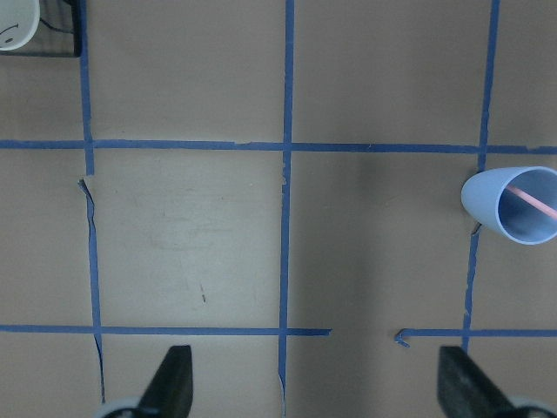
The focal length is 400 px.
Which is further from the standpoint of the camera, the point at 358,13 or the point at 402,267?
the point at 402,267

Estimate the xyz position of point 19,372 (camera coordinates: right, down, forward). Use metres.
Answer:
(-0.342, 0.212, 0.525)

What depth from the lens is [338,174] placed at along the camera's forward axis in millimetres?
495

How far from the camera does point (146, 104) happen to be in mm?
479

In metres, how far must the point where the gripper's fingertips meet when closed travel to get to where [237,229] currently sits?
0.35

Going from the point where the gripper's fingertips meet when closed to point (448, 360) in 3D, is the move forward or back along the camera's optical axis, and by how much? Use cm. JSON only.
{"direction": "back", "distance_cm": 2.4}

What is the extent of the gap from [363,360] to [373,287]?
9.9 cm

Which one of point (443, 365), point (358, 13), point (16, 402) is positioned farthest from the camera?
point (16, 402)

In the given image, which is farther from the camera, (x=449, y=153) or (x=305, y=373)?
(x=305, y=373)

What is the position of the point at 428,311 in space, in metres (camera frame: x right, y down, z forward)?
(0.192, 0.130, 0.523)

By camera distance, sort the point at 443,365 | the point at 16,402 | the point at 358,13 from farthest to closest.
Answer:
the point at 16,402, the point at 358,13, the point at 443,365

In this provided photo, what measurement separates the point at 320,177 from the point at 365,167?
56mm

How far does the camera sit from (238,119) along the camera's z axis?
0.48m

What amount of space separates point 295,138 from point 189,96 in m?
0.14

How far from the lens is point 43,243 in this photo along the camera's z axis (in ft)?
1.64

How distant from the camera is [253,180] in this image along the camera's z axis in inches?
19.47

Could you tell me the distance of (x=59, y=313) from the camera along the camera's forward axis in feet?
1.69

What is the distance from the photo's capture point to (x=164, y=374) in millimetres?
123

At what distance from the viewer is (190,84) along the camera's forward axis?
0.48m

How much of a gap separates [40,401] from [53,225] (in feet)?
0.79

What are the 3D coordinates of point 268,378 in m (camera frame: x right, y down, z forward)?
(-0.016, 0.221, 0.532)

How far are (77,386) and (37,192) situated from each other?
25.8 centimetres

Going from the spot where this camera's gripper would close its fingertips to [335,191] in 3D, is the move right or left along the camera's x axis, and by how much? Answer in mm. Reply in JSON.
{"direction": "right", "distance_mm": 55}

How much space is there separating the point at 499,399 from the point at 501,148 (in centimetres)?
45.7

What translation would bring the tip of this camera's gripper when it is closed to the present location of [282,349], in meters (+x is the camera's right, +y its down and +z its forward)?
(-0.010, 0.124, 0.367)

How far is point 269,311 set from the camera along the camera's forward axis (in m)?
0.52

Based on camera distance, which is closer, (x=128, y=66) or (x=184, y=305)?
(x=128, y=66)
